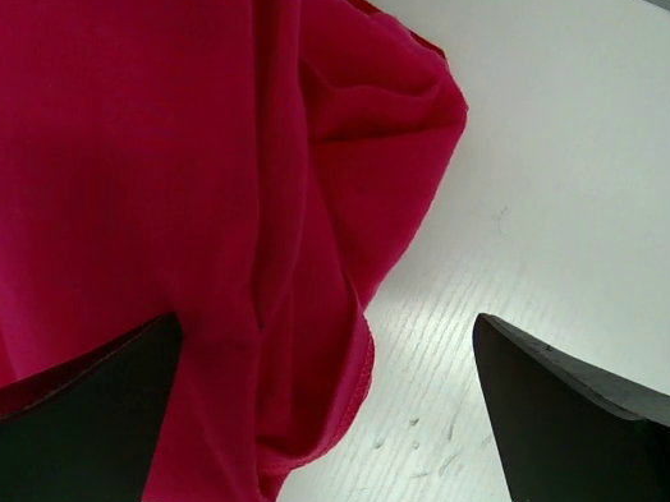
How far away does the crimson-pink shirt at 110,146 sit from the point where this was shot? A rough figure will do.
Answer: 0.14 metres.
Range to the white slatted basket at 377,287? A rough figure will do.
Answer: No white slatted basket visible.
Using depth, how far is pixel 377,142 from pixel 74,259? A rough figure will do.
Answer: 0.11 metres.
